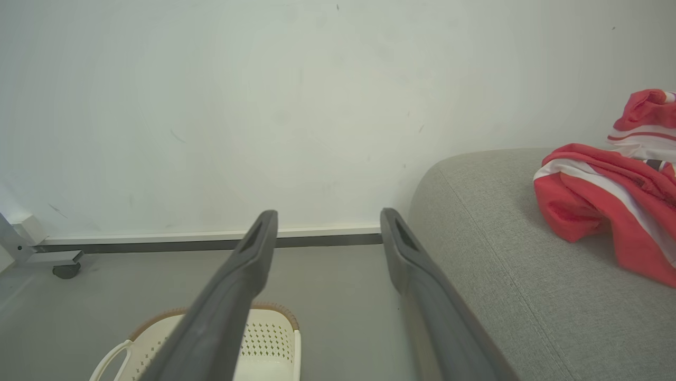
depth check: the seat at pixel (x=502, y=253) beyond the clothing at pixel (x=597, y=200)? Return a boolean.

true

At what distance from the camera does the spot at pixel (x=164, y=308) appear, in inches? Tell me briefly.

From where the picture was taken, the spot at pixel (x=164, y=308) is about 24.8 inches away.

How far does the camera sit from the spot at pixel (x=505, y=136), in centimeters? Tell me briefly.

The distance from the camera to the spot at pixel (x=505, y=136) is 59.5 centimeters.

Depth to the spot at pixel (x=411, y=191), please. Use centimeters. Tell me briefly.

Seen from the camera, the spot at pixel (x=411, y=191) lies at a depth of 67.4 centimeters.

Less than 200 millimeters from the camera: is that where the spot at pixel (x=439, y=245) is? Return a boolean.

false

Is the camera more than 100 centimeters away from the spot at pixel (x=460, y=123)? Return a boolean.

false

